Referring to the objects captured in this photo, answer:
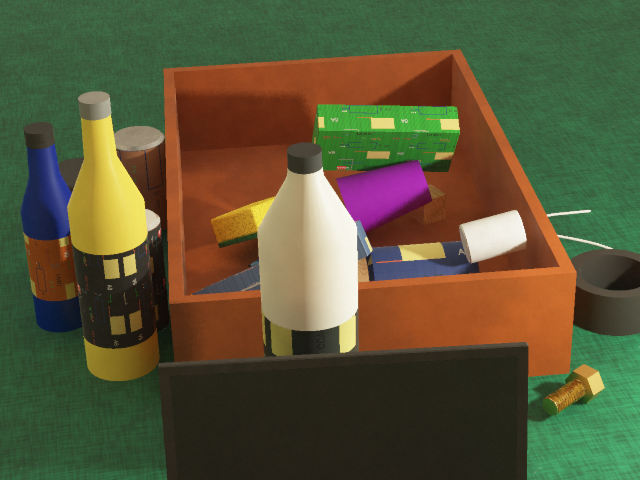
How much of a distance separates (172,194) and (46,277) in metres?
0.166

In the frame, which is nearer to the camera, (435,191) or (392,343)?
(392,343)

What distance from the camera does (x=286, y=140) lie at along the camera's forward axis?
6.379 feet

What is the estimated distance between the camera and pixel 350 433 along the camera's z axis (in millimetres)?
1175

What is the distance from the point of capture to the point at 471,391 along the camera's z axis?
46.01 inches

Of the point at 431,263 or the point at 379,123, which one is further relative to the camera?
the point at 379,123

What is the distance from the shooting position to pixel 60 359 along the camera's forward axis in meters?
1.505

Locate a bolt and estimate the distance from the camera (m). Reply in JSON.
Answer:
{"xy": [575, 390], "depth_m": 1.394}

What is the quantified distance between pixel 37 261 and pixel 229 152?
47.6 centimetres

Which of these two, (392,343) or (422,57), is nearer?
(392,343)

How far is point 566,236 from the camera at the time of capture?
170.2cm

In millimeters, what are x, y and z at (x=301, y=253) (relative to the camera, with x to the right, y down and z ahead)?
(-16, 12, 1217)

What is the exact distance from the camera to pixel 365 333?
4.619 ft

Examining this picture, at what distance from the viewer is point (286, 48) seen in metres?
2.266

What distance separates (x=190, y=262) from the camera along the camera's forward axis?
1671mm

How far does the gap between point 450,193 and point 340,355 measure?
0.688 m

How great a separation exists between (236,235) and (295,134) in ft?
1.110

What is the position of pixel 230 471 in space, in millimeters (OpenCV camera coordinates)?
(-74, 192, 1180)
